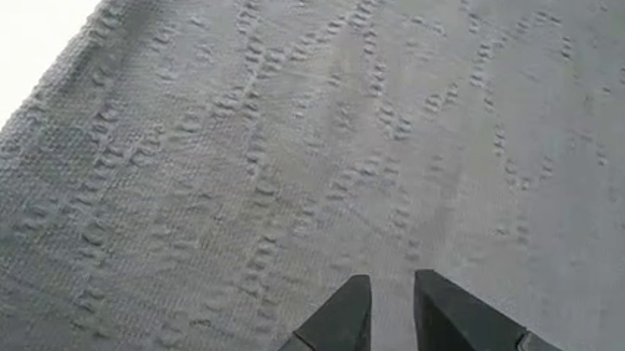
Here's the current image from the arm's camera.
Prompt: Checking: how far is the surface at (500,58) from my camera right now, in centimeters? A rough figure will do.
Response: ~27 centimeters

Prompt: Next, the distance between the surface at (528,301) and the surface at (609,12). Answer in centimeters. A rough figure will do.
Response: ~22 centimeters

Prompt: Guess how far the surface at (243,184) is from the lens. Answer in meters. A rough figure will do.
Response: ~0.21 meters

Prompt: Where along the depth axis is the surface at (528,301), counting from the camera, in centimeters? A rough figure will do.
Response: ~21 centimeters

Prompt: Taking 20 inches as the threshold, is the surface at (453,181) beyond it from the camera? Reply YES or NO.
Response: NO

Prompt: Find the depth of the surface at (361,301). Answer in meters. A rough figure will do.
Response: ~0.09 meters

